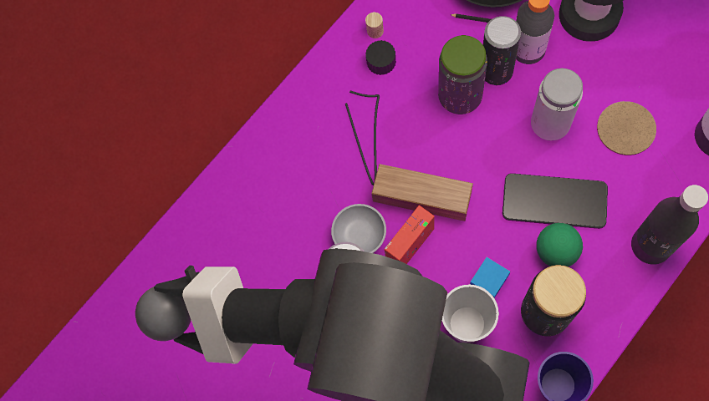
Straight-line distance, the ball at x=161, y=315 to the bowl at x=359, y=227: forty-five centimetres.
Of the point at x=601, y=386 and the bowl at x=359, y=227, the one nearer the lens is the bowl at x=359, y=227.
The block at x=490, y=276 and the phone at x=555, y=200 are sixteen centimetres apart.
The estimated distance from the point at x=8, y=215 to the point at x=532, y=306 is one hundred forty-five centimetres.
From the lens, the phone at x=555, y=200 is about one hundred thirty-five centimetres away.
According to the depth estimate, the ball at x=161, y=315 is ninety-eight centimetres from the camera.
